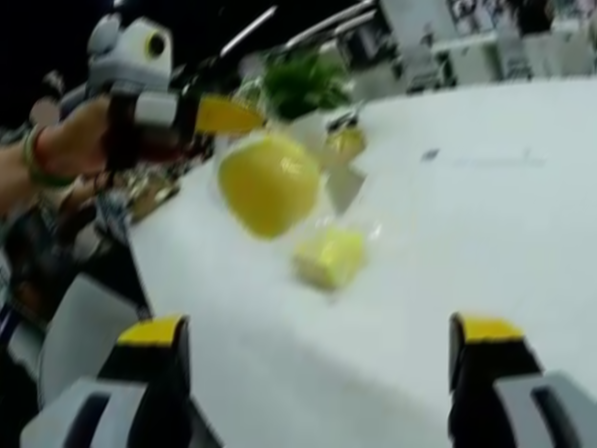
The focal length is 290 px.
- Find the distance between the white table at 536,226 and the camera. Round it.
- 27 centimeters
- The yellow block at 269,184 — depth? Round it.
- 21 centimeters
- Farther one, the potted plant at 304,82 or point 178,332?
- The potted plant at 304,82
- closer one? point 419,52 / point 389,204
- Point 389,204
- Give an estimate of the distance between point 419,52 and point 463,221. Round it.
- 331 centimeters
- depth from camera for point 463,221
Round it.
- 35 centimeters
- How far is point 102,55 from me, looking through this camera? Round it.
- 18 centimeters
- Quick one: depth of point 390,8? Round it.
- 414 centimeters
